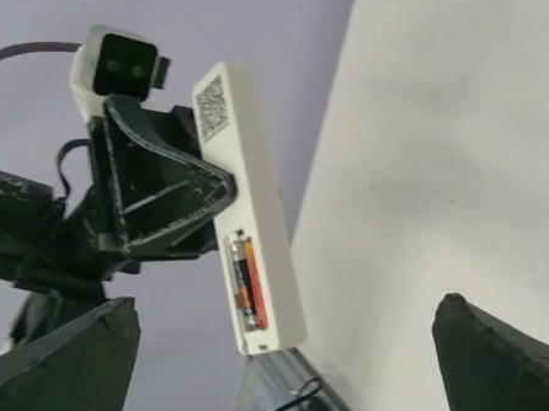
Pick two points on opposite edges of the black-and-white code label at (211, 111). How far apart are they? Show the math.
True span: about 2.6 cm
Opposite edges: (208, 84), (215, 134)
Span in pixels = sqrt((215 - 208)^2 + (134 - 84)^2) = 50 px
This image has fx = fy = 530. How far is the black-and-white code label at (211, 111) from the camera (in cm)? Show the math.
Distance = focal length * true span / span in pixels = 530 * 2.6 / 50 = 27.6 cm
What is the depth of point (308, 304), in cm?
73.5
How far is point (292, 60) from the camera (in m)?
0.736
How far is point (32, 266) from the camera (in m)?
0.365
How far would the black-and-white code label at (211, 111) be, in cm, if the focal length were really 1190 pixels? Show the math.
Distance = focal length * true span / span in pixels = 1190 * 2.6 / 50 = 61.9 cm
